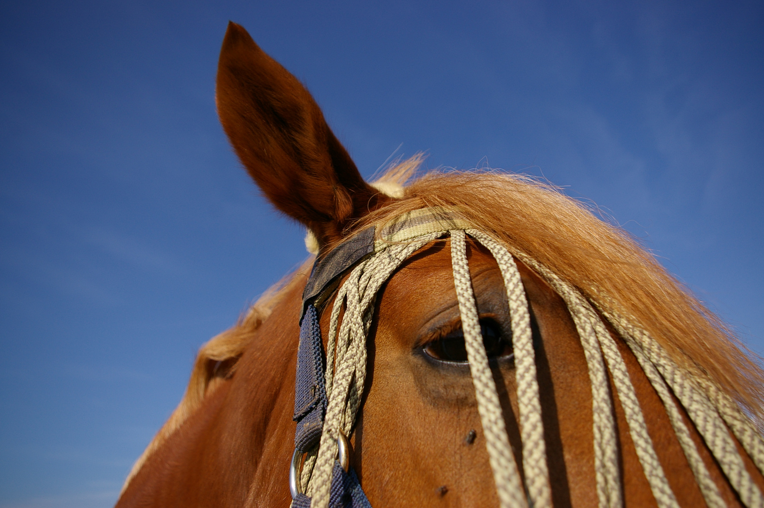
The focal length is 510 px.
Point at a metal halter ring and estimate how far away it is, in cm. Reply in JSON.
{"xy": [298, 464], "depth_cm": 28.5}
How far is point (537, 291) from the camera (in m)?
0.263
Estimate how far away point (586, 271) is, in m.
0.281
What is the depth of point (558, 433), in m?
0.223
